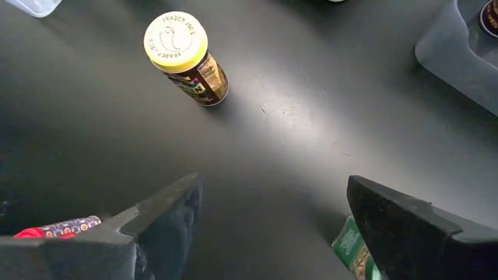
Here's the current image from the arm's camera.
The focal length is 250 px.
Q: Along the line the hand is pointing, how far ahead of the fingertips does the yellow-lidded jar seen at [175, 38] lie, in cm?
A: approximately 12.4 cm
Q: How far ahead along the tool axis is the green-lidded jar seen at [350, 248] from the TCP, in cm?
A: approximately 7.4 cm
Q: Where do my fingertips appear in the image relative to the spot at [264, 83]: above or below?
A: below
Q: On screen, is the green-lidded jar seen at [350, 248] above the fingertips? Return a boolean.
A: false
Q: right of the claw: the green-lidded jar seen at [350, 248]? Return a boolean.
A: true
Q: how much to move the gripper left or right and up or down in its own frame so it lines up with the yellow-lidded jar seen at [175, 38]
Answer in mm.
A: left 72 mm, up 62 mm
